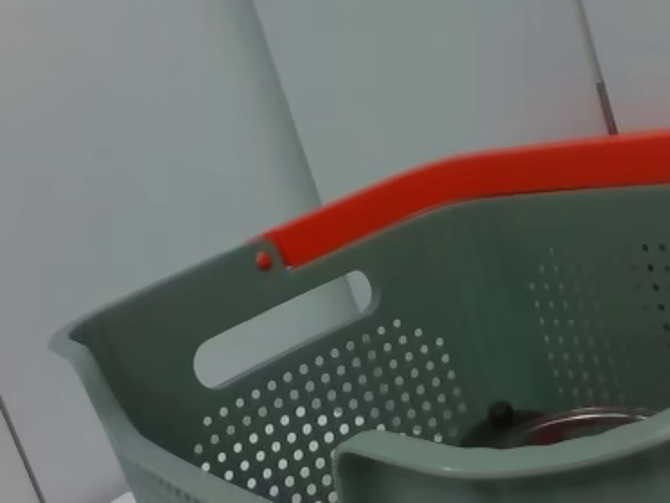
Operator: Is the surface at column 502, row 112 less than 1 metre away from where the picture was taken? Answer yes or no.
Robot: Yes.
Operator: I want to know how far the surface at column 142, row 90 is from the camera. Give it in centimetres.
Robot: The surface at column 142, row 90 sits about 85.6 centimetres away.
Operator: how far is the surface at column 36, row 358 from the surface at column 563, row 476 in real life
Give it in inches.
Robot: Approximately 26.6 inches.
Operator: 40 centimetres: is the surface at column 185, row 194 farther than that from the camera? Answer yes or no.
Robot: Yes.
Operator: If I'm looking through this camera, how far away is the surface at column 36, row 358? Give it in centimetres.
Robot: It's 83.6 centimetres away.
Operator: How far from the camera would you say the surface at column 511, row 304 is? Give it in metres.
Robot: The camera is 0.608 metres from the surface at column 511, row 304.
